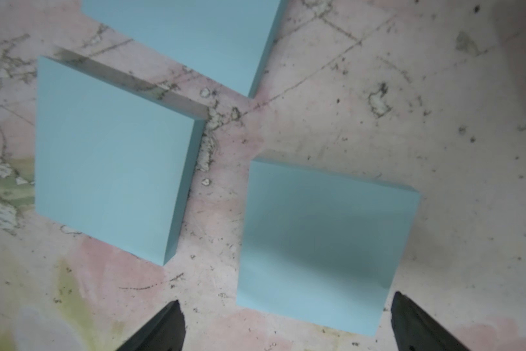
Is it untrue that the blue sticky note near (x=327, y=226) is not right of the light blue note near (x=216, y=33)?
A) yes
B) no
A) yes
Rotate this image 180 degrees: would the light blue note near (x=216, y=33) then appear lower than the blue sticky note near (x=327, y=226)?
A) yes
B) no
A) yes
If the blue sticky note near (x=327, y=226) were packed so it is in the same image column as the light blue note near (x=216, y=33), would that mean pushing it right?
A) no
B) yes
A) no
